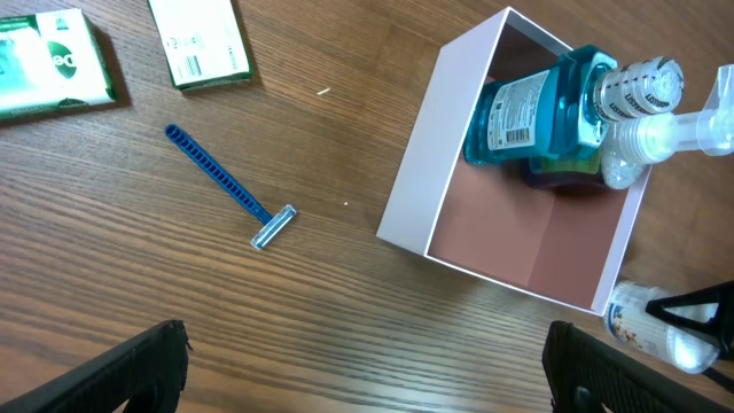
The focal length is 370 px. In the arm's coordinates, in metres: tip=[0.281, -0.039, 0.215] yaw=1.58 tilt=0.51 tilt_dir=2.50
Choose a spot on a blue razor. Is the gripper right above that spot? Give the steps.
Blue razor: pixel (273, 224)
Going straight down, the gripper lands at: (278, 234)
Gap right in the image ~ -0.004 m
Gap up in the image ~ 0.009 m
Image right, in the arm's axes = (cos(yaw), sin(yaw)) = (cos(1.58), sin(1.58)) = (-0.009, 1.000)
Image up, in the arm's axes = (-sin(yaw), cos(yaw)) = (-1.000, -0.009)
Move = gap right * image right + gap up * image up = -0.004 * (-0.009, 1.000) + 0.009 * (-1.000, -0.009) = (-0.009, -0.004) m
New position = tip + move = (0.281, -0.039) + (-0.009, -0.004) = (0.272, -0.043) m
Length of the move = sqrt((-0.009)**2 + (-0.004)**2) = 0.010 m
Lined up (within 0.02 m)? 0.010 < 0.02, so yes
